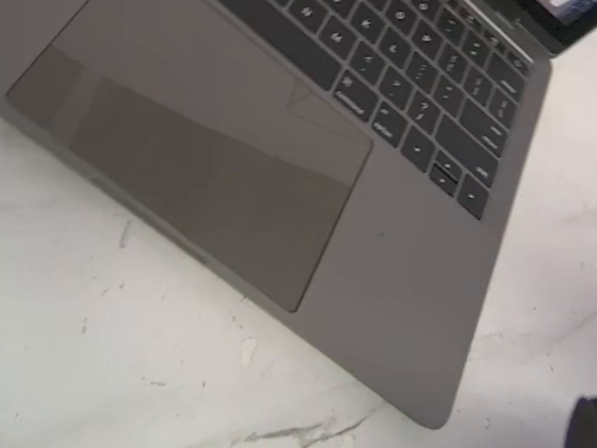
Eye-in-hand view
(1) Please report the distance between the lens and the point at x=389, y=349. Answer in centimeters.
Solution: 26.8 centimeters, roughly.
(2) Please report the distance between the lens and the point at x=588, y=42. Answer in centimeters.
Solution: 37.9 centimeters, roughly.
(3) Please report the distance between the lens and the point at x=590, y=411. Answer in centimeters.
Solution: 10.0 centimeters, roughly.
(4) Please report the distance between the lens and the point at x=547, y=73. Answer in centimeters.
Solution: 34.1 centimeters, roughly.
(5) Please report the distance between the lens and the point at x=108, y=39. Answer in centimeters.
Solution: 22.6 centimeters, roughly.
